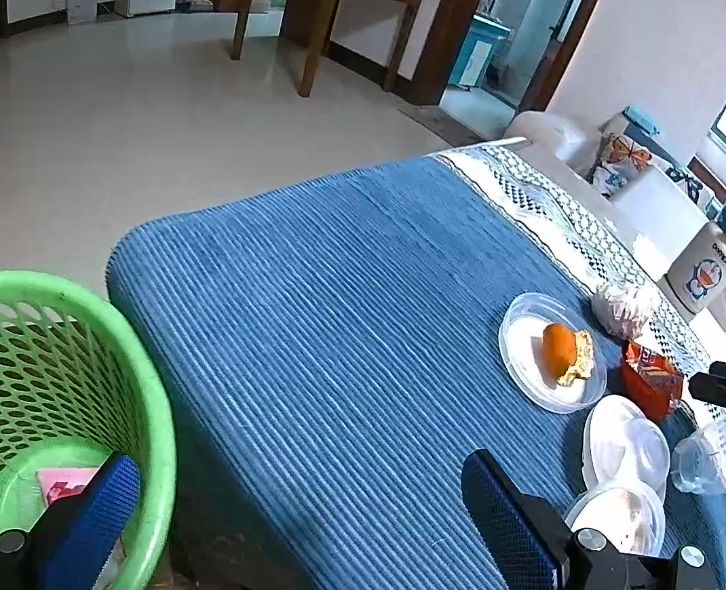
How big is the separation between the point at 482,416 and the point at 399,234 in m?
0.151

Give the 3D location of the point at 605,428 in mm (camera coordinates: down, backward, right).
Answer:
(80, -229, 161)

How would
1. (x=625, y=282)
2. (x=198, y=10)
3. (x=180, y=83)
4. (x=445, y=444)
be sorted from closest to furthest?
(x=445, y=444) → (x=625, y=282) → (x=180, y=83) → (x=198, y=10)

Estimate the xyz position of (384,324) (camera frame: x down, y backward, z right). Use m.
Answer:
(0.018, -0.254, 0.013)

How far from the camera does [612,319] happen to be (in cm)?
32.1

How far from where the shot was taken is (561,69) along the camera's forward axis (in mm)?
1811

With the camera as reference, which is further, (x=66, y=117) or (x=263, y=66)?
(x=263, y=66)

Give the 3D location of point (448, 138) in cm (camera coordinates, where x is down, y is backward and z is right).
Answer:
(-93.2, -234.4, 52.8)

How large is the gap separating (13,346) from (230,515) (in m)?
0.229

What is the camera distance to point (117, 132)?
58.83 inches

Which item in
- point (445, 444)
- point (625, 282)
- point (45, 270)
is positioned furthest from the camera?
point (45, 270)

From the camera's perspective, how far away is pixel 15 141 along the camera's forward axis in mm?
1294

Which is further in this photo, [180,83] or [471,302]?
[180,83]

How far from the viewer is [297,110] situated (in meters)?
2.014

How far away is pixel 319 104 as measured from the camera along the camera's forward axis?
2.143 m

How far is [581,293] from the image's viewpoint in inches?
14.28

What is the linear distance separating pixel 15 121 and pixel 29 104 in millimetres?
213

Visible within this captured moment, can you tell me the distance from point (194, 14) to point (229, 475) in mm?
4424

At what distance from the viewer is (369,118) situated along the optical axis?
7.207 ft

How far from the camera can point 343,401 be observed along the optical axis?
0.210m

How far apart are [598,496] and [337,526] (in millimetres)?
134

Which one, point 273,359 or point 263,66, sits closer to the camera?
point 273,359

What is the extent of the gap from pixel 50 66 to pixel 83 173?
1588mm
